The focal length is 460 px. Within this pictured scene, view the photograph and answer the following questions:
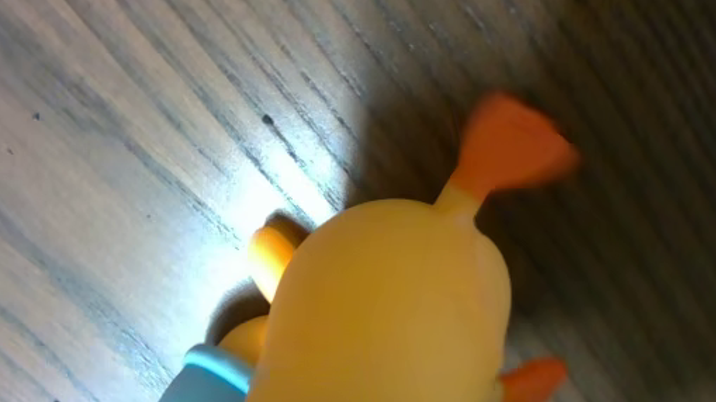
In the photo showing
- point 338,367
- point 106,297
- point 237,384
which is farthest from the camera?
point 106,297

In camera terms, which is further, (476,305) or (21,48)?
(21,48)

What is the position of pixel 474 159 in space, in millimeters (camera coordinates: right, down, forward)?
(22, -8, 86)

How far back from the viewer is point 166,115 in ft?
0.314

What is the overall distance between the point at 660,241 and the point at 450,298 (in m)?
0.054

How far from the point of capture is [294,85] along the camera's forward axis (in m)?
0.090

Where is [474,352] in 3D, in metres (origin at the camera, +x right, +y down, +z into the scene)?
(0.017, 0.022, 0.065)

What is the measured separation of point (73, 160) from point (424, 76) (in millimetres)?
79

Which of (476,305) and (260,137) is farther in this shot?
(260,137)

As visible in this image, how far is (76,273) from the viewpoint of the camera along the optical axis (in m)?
0.113

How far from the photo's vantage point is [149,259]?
0.108 meters

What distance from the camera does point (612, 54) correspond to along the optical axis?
3.16 inches

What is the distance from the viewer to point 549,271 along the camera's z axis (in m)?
0.095

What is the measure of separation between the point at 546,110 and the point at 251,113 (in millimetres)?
57

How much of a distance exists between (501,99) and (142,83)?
71 millimetres

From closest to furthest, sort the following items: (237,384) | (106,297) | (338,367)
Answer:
(338,367)
(237,384)
(106,297)

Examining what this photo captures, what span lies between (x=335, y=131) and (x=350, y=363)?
48 millimetres

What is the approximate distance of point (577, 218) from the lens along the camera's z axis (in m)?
0.091

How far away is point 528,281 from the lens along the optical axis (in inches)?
3.81

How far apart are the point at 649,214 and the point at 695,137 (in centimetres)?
1.6

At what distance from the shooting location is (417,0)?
0.270 ft

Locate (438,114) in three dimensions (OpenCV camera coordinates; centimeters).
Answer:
(1.5, -1.6, 8.8)
